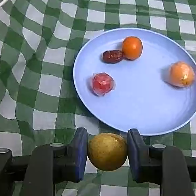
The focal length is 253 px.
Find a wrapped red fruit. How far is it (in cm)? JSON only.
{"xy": [101, 84], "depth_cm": 34.7}
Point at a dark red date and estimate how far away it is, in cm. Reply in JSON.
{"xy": [113, 57], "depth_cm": 39.4}
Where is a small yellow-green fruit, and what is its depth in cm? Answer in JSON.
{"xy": [108, 151], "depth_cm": 12.2}
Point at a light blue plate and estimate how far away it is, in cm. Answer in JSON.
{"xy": [143, 114], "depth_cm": 35.2}
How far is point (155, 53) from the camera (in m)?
0.422
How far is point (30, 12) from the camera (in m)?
0.384
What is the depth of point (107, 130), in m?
0.329
